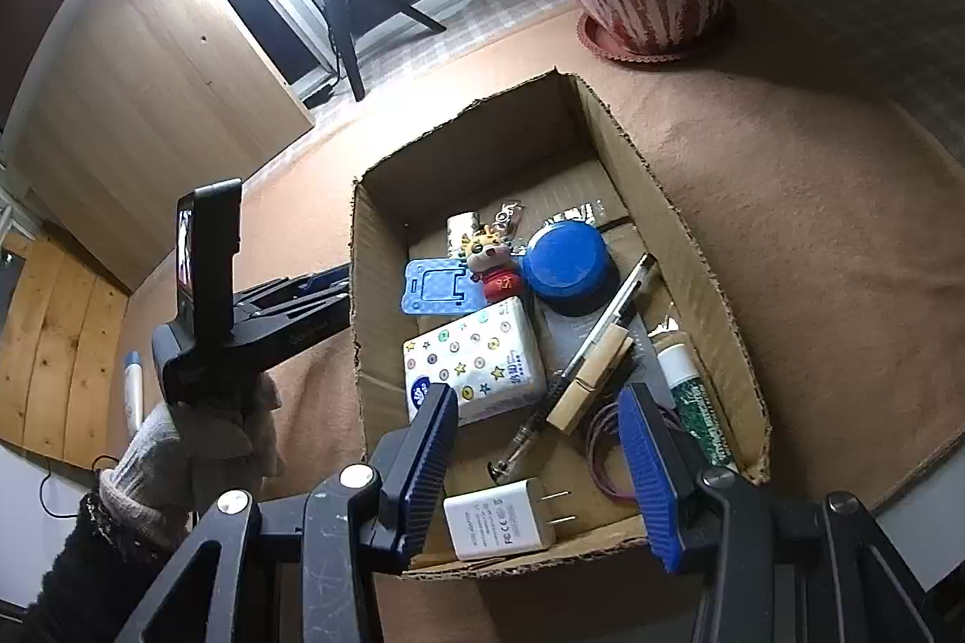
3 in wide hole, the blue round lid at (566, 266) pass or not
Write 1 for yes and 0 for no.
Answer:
1
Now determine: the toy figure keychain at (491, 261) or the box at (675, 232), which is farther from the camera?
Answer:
The toy figure keychain.
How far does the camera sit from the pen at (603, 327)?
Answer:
8.8 in.
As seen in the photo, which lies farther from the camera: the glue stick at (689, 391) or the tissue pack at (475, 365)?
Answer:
The tissue pack.
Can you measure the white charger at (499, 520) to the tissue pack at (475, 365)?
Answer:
3.1 in.
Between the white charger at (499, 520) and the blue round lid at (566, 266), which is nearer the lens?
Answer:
The white charger.
